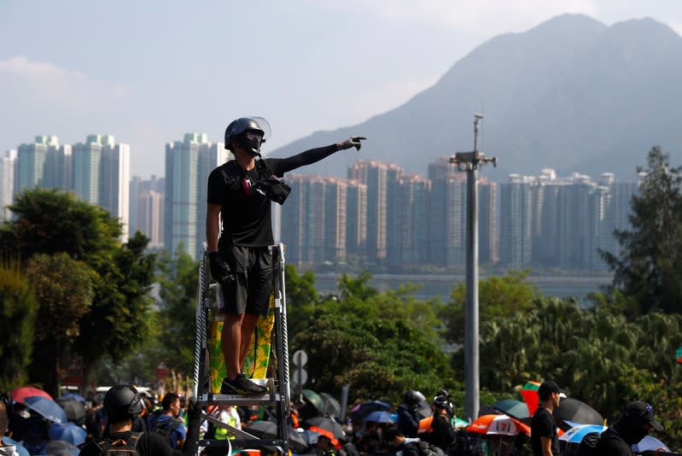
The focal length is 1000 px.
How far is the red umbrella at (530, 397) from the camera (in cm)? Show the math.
Endpoints: (533, 381), (531, 416)
True size ≈ 39.1 cm
Size in the image = sqrt((533 - 531)^2 + (416 - 381)^2) = 35 px
Depth = focal length * true size / size in the image = 1000 * 39.1 / 35 = 1117.1 cm
